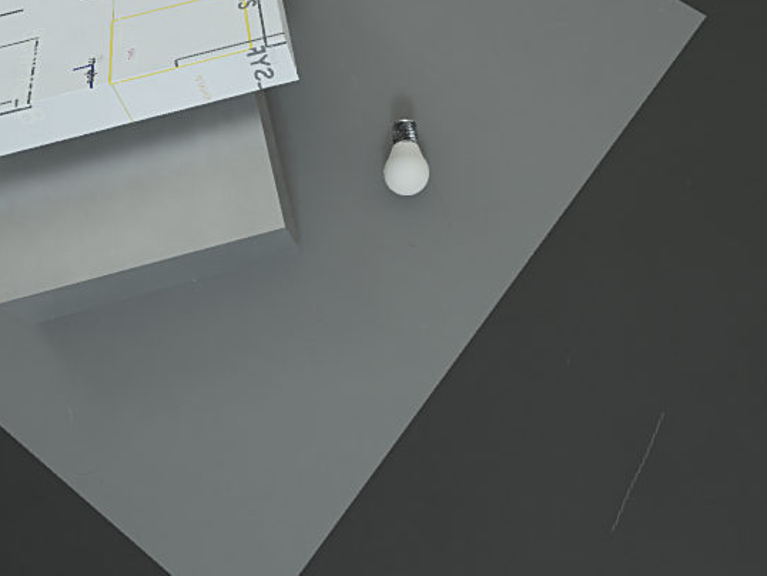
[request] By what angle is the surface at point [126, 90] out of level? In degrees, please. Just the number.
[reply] 68
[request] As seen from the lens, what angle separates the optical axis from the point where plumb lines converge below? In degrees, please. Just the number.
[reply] 15
